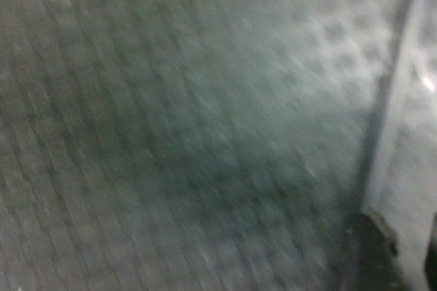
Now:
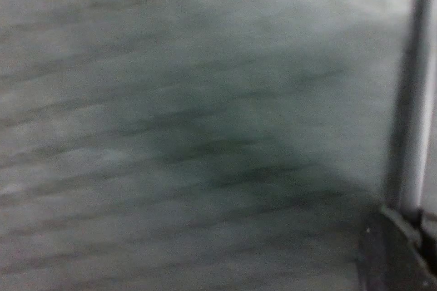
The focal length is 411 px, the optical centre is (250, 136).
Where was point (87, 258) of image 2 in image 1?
out of view
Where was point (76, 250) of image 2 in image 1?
out of view
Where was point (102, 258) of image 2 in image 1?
out of view
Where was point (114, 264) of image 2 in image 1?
out of view
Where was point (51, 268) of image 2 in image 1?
out of view
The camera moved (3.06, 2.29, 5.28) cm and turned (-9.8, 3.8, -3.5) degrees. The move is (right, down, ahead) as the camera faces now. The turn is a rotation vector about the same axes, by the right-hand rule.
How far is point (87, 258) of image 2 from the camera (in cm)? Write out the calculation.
In image 1: out of view, so can't triangulate
Estimated depth ≈ 12.3 cm
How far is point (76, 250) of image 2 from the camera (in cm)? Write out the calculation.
In image 1: out of view, so can't triangulate
Estimated depth ≈ 12.2 cm
